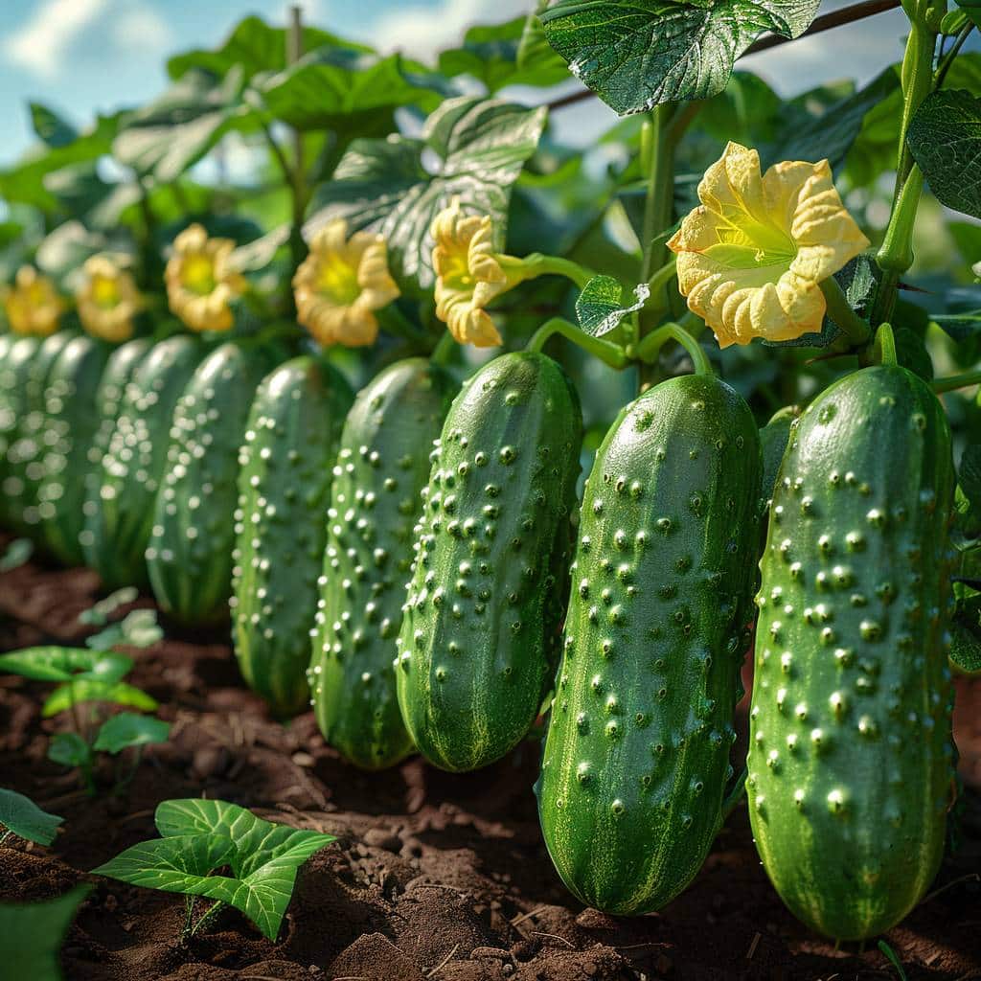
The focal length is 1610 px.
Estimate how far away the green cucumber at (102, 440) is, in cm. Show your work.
Edges: (139, 338), (86, 563)
Physical span: about 9.9 cm
Apparent span = sqrt((139 - 86)^2 + (563 - 338)^2) = 231 px
Distance = focal length * physical span / apparent span = 1610 * 9.9 / 231 = 69.0 cm
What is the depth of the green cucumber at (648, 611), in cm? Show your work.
Edges: (696, 373), (611, 914)
Physical span: about 13.1 cm
Apparent span = sqrt((696 - 611)^2 + (914 - 373)^2) = 548 px
Distance = focal length * physical span / apparent span = 1610 * 13.1 / 548 = 38.5 cm
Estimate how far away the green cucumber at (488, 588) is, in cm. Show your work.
Edges: (527, 352), (456, 773)
Physical span: about 11.1 cm
Apparent span = sqrt((527 - 456)^2 + (773 - 352)^2) = 427 px
Distance = focal length * physical span / apparent span = 1610 * 11.1 / 427 = 41.9 cm
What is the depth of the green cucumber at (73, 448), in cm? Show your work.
Edges: (85, 335), (54, 556)
Physical span: about 9.9 cm
Apparent span = sqrt((85 - 54)^2 + (556 - 335)^2) = 223 px
Distance = focal length * physical span / apparent span = 1610 * 9.9 / 223 = 71.5 cm
